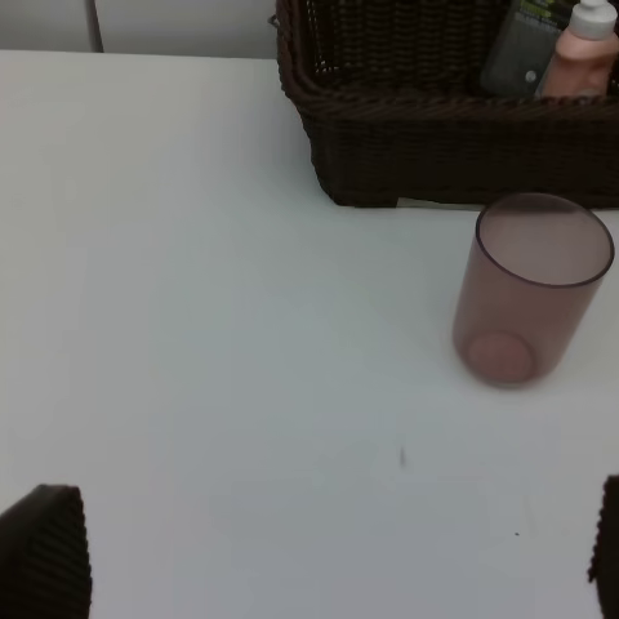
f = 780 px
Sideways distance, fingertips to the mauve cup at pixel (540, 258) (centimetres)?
right by 12 cm
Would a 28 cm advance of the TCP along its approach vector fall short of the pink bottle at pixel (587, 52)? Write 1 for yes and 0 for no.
1
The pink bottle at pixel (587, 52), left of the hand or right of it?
right
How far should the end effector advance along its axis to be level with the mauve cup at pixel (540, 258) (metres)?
~0.30 m
